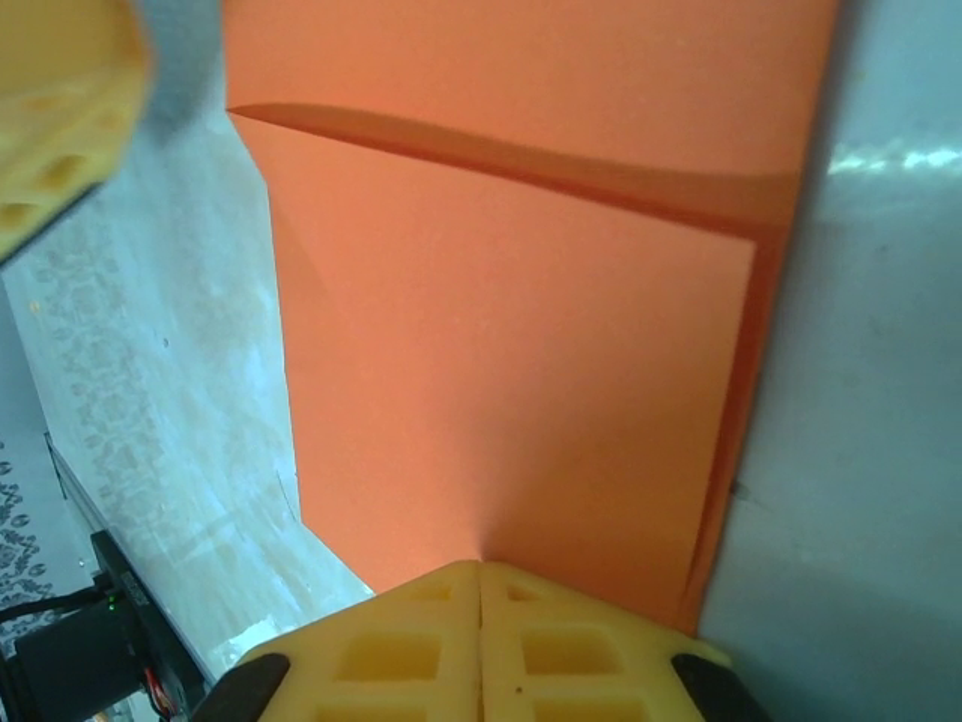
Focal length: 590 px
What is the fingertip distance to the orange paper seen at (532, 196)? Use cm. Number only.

6.2

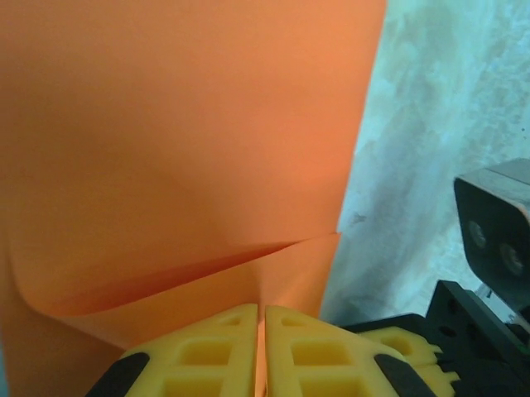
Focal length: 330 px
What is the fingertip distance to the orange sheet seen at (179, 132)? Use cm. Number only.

5.8

